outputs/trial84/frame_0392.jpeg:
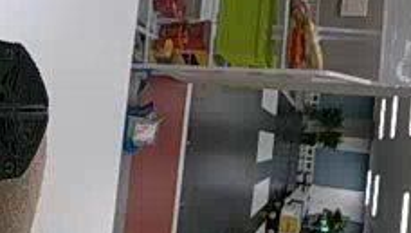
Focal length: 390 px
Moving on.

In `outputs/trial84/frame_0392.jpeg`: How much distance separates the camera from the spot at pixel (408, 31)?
1.53m.
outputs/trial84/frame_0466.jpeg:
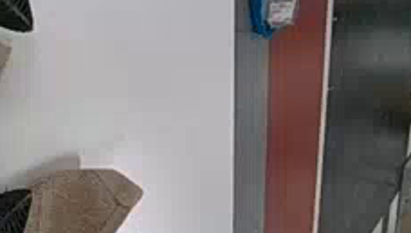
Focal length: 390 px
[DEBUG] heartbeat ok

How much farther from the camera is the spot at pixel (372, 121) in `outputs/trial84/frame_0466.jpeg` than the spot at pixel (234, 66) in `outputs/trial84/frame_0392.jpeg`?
2.68m.
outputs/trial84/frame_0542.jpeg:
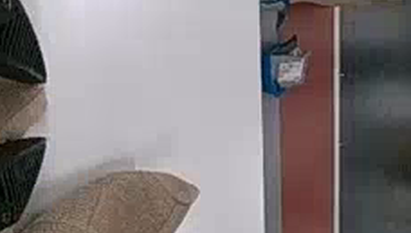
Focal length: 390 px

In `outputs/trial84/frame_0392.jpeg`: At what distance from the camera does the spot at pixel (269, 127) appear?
7.66m.
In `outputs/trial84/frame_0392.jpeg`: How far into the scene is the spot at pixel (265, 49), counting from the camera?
1.52m.
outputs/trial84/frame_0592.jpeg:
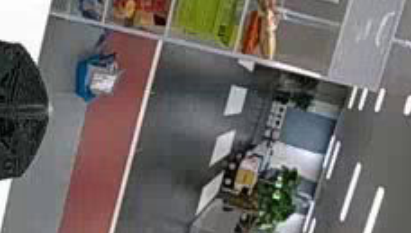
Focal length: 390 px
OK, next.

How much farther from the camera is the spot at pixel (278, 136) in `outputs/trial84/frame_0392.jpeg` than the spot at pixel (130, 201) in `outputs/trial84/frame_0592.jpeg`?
5.58m.
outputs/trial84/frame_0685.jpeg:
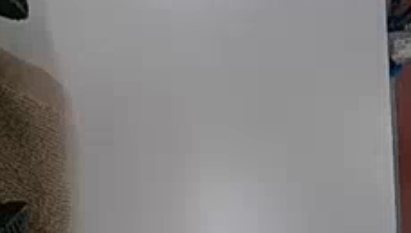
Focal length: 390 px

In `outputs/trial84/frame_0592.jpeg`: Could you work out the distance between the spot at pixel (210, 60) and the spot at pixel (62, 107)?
2.98m.
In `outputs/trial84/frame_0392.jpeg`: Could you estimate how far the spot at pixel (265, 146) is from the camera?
7.53m.
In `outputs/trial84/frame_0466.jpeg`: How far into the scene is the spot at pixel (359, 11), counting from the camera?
3.35m.
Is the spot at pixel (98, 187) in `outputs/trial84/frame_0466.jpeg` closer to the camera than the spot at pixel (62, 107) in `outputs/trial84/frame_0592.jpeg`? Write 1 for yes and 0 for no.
1
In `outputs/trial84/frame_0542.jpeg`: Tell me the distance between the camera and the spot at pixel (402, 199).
4.77m.
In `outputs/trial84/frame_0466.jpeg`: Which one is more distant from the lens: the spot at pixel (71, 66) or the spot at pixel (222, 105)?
The spot at pixel (222, 105).
